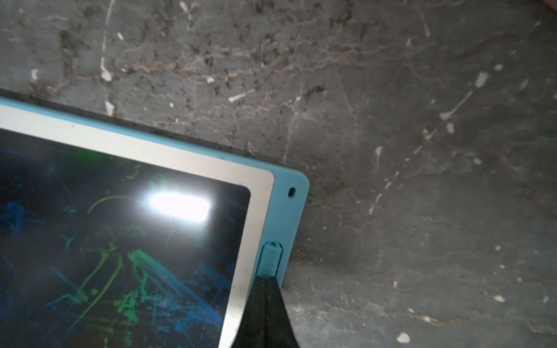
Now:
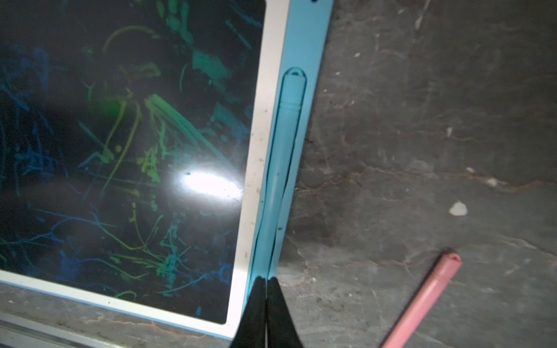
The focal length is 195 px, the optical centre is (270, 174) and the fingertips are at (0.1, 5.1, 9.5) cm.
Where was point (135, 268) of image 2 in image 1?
out of view
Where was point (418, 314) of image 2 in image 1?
out of view
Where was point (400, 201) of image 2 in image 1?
[359, 332]
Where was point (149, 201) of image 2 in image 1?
[123, 338]
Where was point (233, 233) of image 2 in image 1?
out of view
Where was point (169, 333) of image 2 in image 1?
out of view
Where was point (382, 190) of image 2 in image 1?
[344, 324]
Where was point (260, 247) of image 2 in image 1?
out of view
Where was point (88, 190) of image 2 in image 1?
[53, 327]
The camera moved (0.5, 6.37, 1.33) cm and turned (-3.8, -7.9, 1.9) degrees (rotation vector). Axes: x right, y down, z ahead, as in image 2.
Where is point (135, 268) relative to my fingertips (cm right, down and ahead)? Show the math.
In image 1: out of view, so can't triangulate
Depth ≈ 12.4 cm
Right of the camera ≈ -8.6 cm
Down from the camera ≈ 5.6 cm
From the fingertips = (right, down, depth) - fingertips = (-8.6, 5.6, 12.4) - (0.1, 5.1, 9.5) = (-8.7, 0.5, 2.9) cm
Between the fingers? no
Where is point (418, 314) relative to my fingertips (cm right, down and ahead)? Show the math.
In image 1: out of view, so can't triangulate
Depth ≈ 11.2 cm
Right of the camera ≈ 8.5 cm
Down from the camera ≈ 7.5 cm
From the fingertips = (right, down, depth) - fingertips = (8.5, 7.5, 11.2) - (0.1, 5.1, 9.5) = (8.4, 2.4, 1.7) cm
Between the fingers? no
